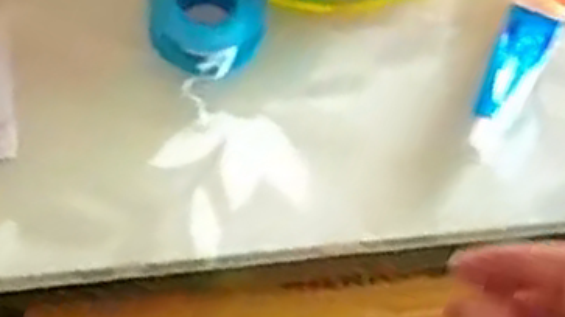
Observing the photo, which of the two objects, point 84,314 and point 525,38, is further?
point 84,314

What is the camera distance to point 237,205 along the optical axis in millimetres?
452

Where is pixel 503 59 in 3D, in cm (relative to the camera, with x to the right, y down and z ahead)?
(9.7, -4.4, 48.9)

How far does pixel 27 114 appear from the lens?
464 mm

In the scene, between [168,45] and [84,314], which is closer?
[168,45]

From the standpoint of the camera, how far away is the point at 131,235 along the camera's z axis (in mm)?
442

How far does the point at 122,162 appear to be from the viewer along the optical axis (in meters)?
0.46

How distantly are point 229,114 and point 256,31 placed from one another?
0.04 m

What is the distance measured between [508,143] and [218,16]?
135 millimetres

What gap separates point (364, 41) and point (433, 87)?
0.04 meters

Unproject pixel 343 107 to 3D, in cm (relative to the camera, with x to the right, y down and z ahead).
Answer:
(2.6, -2.2, 48.0)

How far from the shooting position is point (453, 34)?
0.50 meters

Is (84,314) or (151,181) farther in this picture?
(84,314)

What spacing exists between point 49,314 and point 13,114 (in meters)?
0.15

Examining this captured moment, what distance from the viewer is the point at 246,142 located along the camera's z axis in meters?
0.47

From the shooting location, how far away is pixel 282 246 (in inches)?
17.63

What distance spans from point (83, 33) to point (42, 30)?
19 mm

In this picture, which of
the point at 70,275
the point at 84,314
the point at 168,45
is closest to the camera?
the point at 70,275

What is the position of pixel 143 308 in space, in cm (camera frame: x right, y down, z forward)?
(-7.5, 8.1, 58.5)

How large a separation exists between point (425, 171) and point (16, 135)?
0.17 meters

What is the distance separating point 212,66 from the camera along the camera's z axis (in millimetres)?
478

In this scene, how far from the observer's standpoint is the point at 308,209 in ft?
1.49

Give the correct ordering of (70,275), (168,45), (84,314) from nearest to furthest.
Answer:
(70,275) < (168,45) < (84,314)
